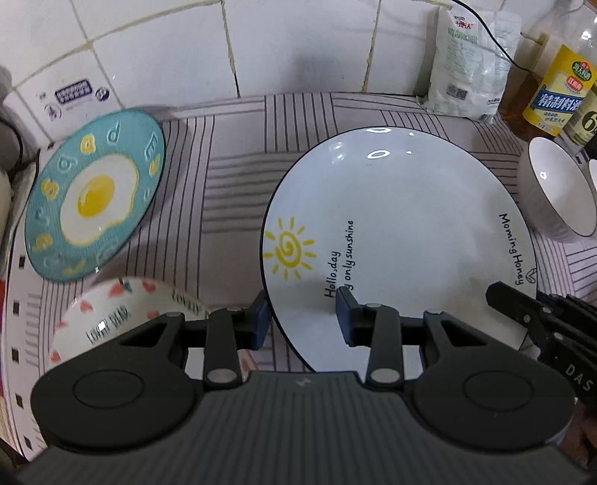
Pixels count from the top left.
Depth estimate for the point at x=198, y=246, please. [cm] Roughly 21.8 centimeters.
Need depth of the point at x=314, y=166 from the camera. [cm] 18.5 centimeters, roughly.
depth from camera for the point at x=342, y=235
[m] That's 0.183 meters.
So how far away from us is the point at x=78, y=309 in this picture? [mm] About 165 millimeters from the camera.
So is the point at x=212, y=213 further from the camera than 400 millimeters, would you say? No.
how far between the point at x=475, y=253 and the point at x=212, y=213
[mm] It comes to 214 millimeters.
